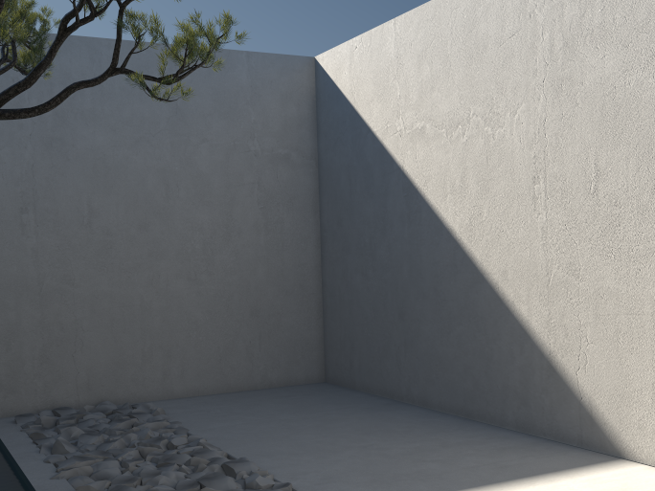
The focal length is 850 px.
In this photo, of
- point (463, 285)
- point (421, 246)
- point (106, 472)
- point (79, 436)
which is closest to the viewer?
point (106, 472)

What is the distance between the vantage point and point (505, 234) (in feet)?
16.7

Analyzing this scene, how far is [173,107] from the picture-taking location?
21.9 feet

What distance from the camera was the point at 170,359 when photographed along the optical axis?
21.6 feet

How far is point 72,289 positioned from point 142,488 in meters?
2.64

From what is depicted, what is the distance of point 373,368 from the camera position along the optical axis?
21.3 ft

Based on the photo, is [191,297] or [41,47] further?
[191,297]

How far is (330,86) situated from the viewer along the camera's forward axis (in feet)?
22.9

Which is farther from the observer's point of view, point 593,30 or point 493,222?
point 493,222

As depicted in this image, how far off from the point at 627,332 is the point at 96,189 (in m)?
3.96

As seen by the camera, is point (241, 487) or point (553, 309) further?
point (553, 309)

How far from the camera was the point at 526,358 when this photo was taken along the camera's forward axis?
16.2ft

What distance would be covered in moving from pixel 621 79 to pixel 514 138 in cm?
83

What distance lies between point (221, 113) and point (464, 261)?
2506mm

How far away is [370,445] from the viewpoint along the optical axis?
476 cm

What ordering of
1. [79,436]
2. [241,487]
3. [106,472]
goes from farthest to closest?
[79,436] → [106,472] → [241,487]

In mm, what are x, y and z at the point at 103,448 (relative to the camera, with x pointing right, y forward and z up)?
(-1294, 4847, -1174)

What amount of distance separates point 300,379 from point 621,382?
3342 millimetres

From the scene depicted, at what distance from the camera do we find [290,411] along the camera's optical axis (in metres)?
5.91

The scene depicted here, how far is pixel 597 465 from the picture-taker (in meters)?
4.16

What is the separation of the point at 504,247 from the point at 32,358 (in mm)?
3458

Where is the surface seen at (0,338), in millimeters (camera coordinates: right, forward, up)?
(-2330, 6023, -663)

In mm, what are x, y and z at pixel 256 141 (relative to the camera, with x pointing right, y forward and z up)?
(-581, 6976, 847)
